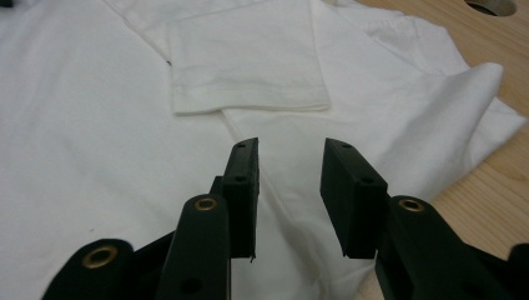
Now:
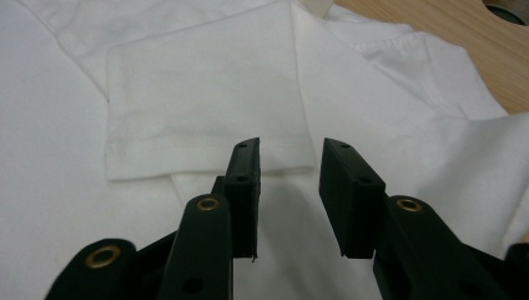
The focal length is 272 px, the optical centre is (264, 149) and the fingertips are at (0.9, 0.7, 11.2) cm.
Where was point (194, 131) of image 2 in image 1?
[238, 80]
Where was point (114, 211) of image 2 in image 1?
[179, 136]
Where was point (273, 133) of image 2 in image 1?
[298, 84]
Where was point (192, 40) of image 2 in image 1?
[232, 18]
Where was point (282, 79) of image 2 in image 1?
[303, 47]
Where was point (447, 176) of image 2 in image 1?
[429, 111]
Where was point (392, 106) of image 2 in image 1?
[388, 68]
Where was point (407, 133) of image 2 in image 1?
[400, 86]
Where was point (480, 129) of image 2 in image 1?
[453, 80]
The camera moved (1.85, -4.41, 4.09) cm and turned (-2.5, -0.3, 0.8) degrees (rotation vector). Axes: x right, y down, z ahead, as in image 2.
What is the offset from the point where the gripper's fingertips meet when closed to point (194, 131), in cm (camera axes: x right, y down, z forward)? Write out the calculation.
In image 1: (238, 80)
Lens distortion: small
Without the rotation = (238, 80) rotated by (2.5, 0.3, -0.8) degrees = (238, 68)
Disparity in y = 68 - 131 = -63 px
Pixels from centre = 68 - 149 = -81 px
Depth = (focal length · move down - pixels from centre · move ahead) / disparity = (272 · (-4.41) - (-81) · 4.09) / (-63) = (-1199.52 - (-331.29)) / (-63) = -868.23 / (-63) = 13.8 cm
Right of the camera = (x - centre x) · depth / focal length = (194 - 264) · 13.8 / 272 = -3.6 cm
Down from the camera = (y - centre y) · depth / focal length = (131 - 149) · 13.8 / 272 = -0.9 cm
From the fingertips = (right, down, depth) - fingertips = (-3.6, -0.9, 13.8) - (0.9, 0.7, 11.2) = (-4.5, -1.6, 2.6) cm
Between the fingers? no
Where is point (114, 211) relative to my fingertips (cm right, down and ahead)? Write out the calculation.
In image 1: (179, 136)
Lens distortion: small
Without the rotation = (179, 136) rotated by (2.5, 0.3, -0.8) degrees = (180, 125)
Disparity in y = 125 - 211 = -86 px
Pixels from centre = 125 - 149 = -24 px
Depth = (focal length · move down - pixels from centre · move ahead) / disparity = (272 · (-4.41) - (-24) · 4.09) / (-86) = (-1199.52 - (-98.16)) / (-86) = -1101.36 / (-86) = 12.8 cm
Right of the camera = (x - centre x) · depth / focal length = (114 - 264) · 12.8 / 272 = -7.1 cm
Down from the camera = (y - centre y) · depth / focal length = (211 - 149) · 12.8 / 272 = 2.9 cm
From the fingertips = (right, down, depth) - fingertips = (-7.1, 2.9, 12.8) - (0.9, 0.7, 11.2) = (-8.0, 2.2, 1.6) cm
Between the fingers? no
